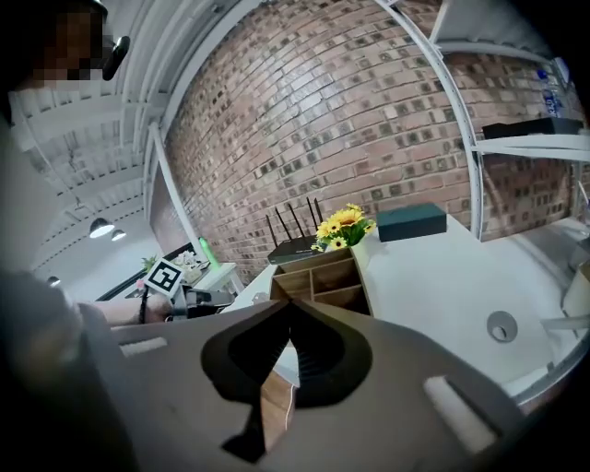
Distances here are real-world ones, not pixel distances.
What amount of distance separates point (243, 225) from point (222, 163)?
0.471m

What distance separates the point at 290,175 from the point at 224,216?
2.337 feet

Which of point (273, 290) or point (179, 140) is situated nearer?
point (273, 290)

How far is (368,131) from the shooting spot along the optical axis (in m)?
0.433

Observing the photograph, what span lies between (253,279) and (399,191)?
4.308 feet

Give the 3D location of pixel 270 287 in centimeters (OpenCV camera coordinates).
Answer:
(-5.3, 12.2, 29.4)

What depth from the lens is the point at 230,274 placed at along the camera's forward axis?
0.787m

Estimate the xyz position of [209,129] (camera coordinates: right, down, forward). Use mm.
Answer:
(-613, -745, 783)

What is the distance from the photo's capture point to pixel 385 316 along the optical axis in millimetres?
218

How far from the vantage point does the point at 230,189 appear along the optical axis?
0.921 meters

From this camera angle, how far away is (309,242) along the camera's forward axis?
23.19 inches

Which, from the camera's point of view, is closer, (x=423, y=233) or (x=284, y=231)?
(x=423, y=233)

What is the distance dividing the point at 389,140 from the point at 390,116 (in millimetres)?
95

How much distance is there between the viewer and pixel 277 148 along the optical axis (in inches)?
25.25

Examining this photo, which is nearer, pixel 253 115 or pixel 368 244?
pixel 368 244

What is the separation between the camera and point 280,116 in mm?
558

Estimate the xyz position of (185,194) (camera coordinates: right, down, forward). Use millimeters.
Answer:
(-1231, -432, 1320)

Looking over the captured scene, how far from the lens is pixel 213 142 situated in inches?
32.12

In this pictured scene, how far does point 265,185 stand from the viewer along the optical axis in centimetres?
76.6

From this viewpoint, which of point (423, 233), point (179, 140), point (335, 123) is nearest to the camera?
point (423, 233)

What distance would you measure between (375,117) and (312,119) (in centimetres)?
25.9

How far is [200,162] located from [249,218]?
679 mm

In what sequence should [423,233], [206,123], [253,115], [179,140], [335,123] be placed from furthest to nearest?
[179,140] > [206,123] > [253,115] > [335,123] > [423,233]
